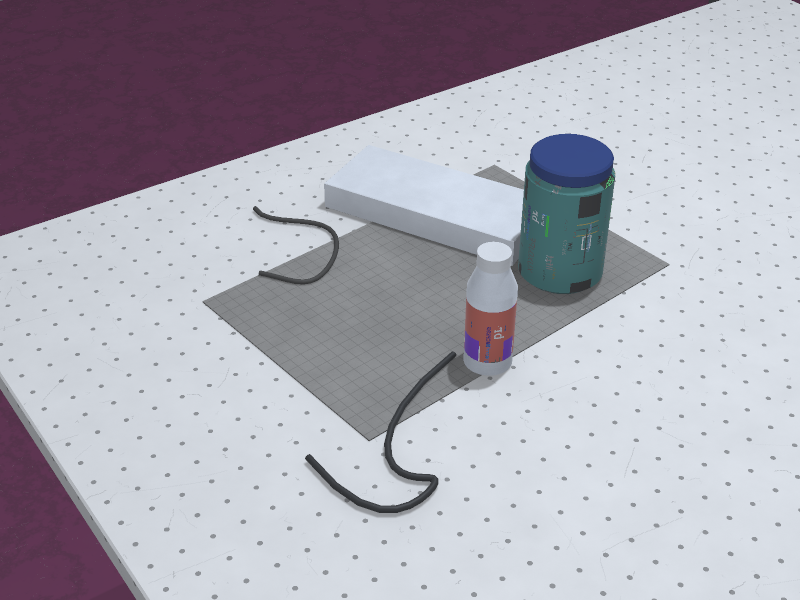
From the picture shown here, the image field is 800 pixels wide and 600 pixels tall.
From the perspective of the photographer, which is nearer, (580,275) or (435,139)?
(580,275)

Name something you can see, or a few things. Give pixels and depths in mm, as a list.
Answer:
- bottle (490, 311): 1079 mm

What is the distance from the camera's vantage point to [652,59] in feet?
5.365

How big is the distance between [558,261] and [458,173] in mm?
202

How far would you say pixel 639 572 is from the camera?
944 mm

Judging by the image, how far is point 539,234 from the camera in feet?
3.886

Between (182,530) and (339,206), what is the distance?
46.9 cm

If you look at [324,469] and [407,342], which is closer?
[324,469]

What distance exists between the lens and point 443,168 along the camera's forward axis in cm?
135.1

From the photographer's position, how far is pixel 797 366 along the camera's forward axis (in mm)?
1138

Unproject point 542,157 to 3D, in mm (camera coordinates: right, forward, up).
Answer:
(134, 1160, 134)

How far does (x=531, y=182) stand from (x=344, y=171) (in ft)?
0.853

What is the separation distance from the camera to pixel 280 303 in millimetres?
1208

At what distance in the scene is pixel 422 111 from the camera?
4.987 ft

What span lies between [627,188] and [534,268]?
23.0 centimetres

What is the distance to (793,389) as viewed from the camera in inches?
43.81

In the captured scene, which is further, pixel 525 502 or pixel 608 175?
pixel 608 175

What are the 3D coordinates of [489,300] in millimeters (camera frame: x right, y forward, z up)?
(78, 1072, 0)
